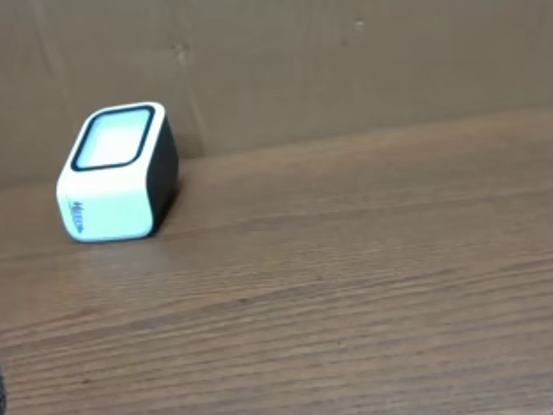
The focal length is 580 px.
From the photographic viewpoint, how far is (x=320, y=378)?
34.1 centimetres

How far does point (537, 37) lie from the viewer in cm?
55.1

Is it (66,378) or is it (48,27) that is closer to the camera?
(66,378)

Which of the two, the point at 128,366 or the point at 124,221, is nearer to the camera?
the point at 128,366

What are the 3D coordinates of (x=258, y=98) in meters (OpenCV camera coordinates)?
(-0.019, -0.120, 0.617)

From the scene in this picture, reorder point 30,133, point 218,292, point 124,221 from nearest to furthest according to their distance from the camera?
point 218,292, point 124,221, point 30,133

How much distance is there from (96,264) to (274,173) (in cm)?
19.2

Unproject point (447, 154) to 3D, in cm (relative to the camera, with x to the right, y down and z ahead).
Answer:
(16.2, -5.1, 54.1)

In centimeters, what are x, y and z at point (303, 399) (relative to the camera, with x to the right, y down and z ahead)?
(1.5, 10.8, 33.1)

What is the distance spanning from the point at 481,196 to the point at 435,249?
7.9 cm

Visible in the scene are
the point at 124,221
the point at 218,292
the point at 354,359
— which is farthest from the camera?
the point at 124,221

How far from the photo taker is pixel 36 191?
673 millimetres

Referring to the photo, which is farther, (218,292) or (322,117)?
(322,117)

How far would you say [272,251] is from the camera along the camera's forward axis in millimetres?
464

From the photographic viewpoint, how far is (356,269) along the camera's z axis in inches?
16.59

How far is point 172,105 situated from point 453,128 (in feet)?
0.995

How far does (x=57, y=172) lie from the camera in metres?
0.693

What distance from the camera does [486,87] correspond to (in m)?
0.581

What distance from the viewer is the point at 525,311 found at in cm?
35.2

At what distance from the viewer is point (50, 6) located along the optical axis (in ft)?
1.938

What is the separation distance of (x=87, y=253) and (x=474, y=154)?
0.366 metres

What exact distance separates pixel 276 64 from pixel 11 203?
0.343 metres

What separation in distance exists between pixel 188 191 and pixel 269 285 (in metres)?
0.197
